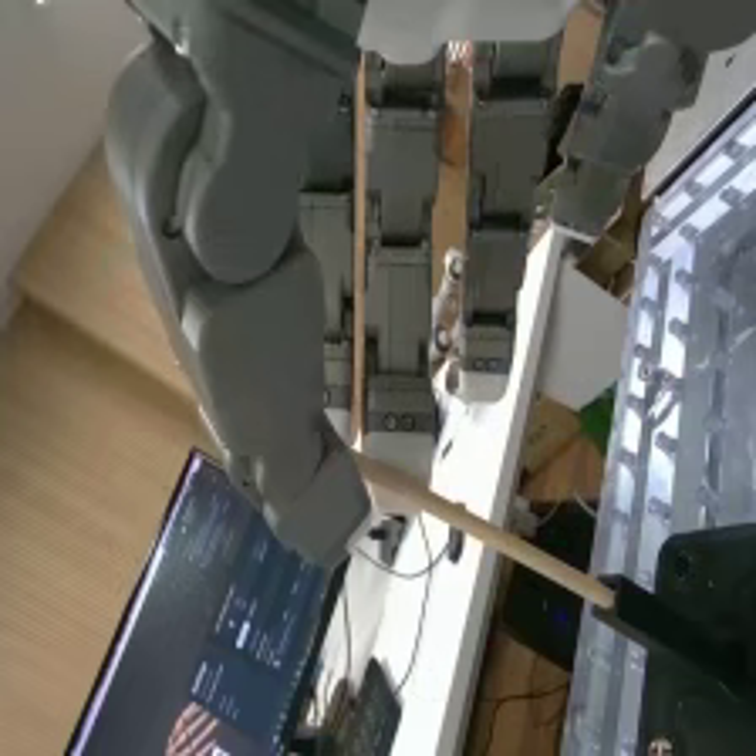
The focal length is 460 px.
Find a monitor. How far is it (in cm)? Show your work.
Location: (217, 642)
Edge pixels: (128, 601), (312, 678)
Apparent span = √((312 - 128)² + (678 - 601)²) = 199 px
Real span ≈ 33.1 cm
Distance from the camera = focal length · real span / apparent span = 460 · 33.1 / 199 = 76.5 cm
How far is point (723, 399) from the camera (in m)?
0.200
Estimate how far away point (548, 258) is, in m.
0.655
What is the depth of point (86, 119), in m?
2.411
